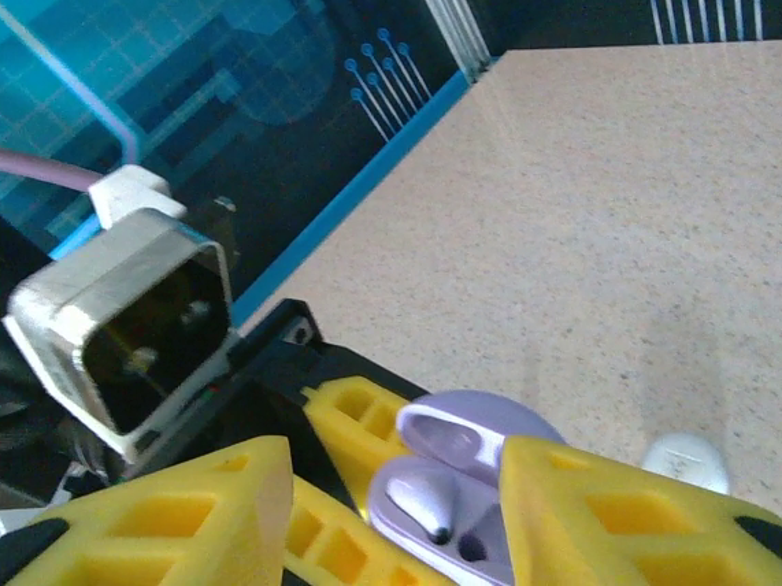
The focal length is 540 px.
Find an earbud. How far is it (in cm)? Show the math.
Pixel: (422, 493)
Edges: (399, 507), (453, 507)
Apparent size = 453 - 399 = 54 px
Real size ~ 1.3 cm
Distance = focal length * real size / apparent size = 540 * 1.3 / 54 = 13.0 cm
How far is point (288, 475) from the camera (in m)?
0.09
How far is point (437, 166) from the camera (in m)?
0.74
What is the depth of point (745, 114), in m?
0.52
